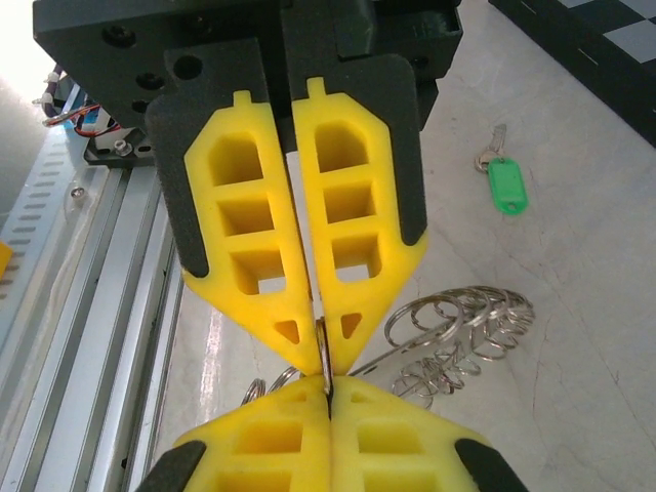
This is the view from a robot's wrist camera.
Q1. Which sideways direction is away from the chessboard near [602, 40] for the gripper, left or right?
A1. Left

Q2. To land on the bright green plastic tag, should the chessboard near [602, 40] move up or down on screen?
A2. Down

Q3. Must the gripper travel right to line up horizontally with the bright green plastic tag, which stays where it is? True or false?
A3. True

